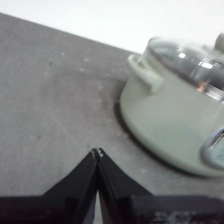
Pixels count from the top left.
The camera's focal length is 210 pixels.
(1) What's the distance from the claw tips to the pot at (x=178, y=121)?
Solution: approximately 7.6 inches
